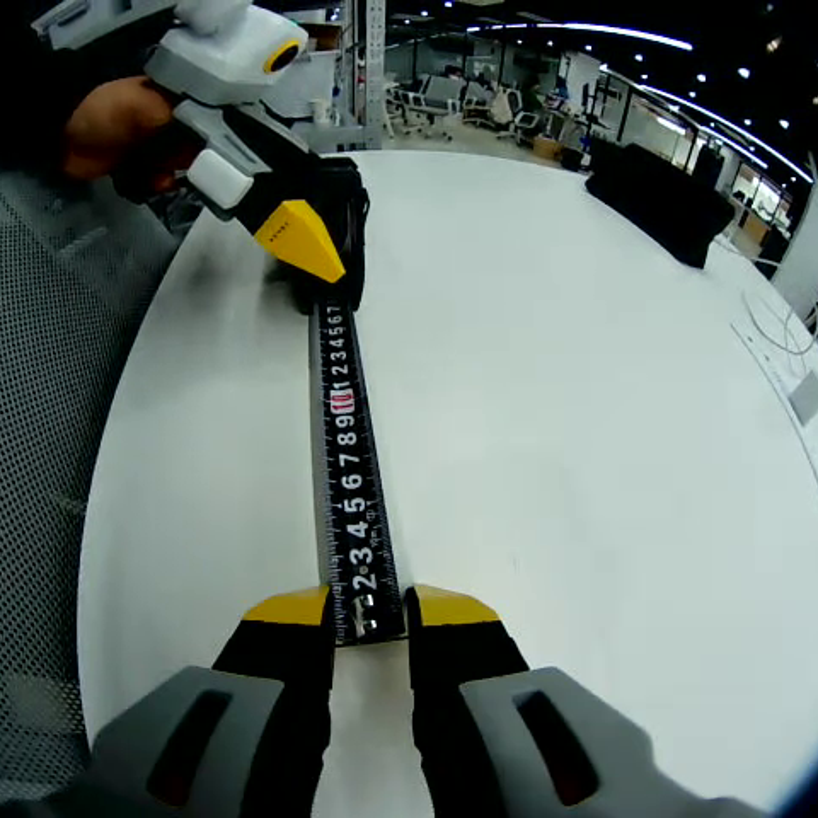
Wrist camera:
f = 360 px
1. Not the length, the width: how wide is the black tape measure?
approximately 24 millimeters
